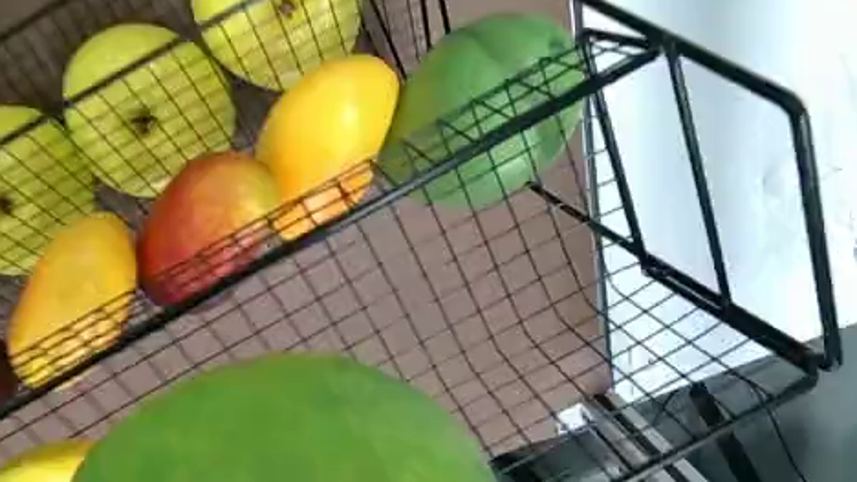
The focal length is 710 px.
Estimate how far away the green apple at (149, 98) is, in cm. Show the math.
Actual span ≈ 10.0 cm
Edges: (78, 146), (209, 59)
Span in pixels = √((209 − 78)² + (146 − 59)²) = 157 px
Distance = focal length × actual span ÷ span in pixels = 710 × 10.0 ÷ 157 = 45.2 cm
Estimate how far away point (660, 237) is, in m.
0.665
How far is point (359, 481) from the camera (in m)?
0.100
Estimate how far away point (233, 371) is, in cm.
11.8
